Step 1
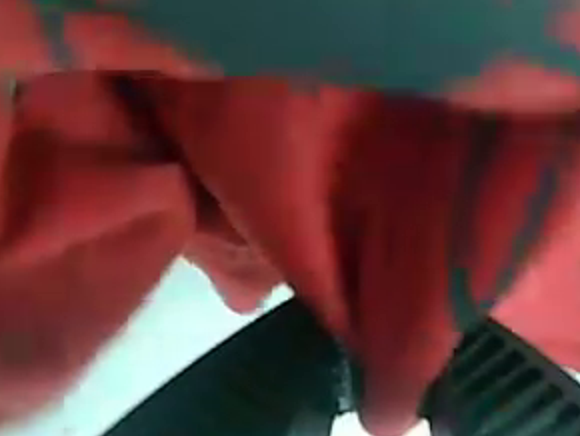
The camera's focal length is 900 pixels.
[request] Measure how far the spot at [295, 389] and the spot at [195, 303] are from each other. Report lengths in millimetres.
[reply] 65 millimeters
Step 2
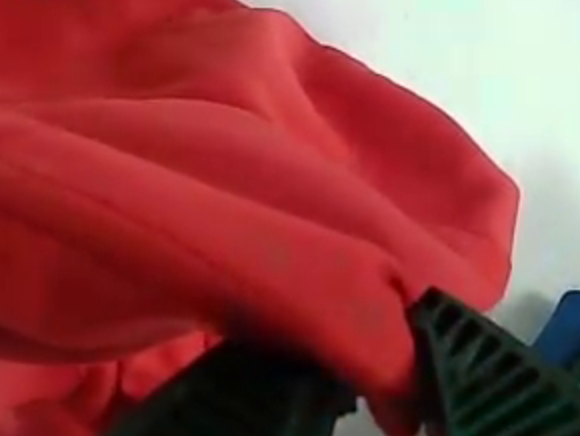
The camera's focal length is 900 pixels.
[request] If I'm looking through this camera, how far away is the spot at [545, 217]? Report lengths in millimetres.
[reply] 280 millimeters
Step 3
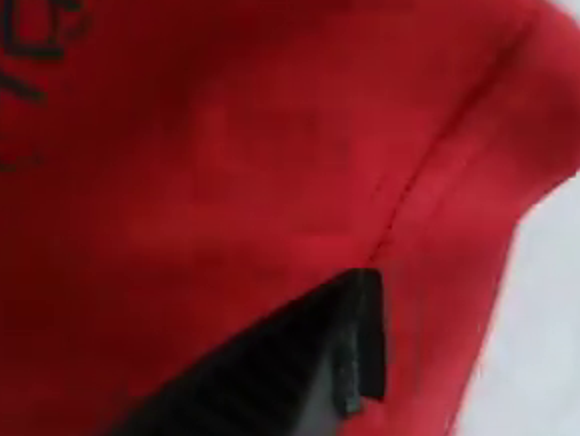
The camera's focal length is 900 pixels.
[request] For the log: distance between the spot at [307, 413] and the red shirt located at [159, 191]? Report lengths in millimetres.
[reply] 55 millimeters
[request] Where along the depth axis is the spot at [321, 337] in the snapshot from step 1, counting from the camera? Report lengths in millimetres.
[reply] 121 millimeters
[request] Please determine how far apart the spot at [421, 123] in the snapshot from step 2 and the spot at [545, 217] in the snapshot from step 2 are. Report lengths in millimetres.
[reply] 74 millimeters
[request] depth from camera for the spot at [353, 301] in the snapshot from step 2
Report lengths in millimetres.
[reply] 123 millimeters
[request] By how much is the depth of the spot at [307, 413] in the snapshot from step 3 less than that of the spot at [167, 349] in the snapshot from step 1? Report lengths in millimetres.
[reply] 69 millimeters
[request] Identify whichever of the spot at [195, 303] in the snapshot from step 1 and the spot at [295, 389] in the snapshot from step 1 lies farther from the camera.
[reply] the spot at [195, 303] in the snapshot from step 1
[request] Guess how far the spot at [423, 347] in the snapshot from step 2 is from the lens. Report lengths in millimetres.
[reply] 119 millimeters
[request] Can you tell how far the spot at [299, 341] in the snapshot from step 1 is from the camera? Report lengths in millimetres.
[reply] 119 millimeters
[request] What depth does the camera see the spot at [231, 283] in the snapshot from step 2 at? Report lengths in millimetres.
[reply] 119 millimeters
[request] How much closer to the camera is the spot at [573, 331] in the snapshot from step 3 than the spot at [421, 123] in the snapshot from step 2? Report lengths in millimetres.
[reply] 65 millimeters
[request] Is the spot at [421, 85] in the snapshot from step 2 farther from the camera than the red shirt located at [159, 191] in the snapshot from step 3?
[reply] yes
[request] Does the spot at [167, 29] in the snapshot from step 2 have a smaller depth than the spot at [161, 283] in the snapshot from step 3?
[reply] no
